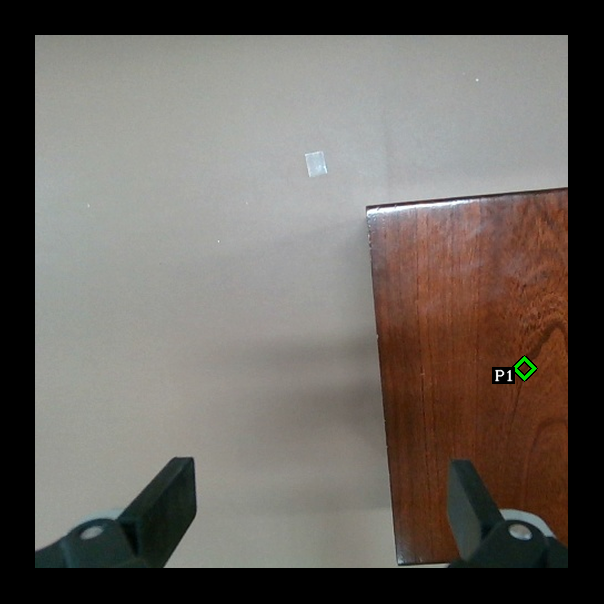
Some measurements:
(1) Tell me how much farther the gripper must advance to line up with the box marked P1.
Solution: ~8.5 in
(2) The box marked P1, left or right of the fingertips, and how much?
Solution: 6.5 in right
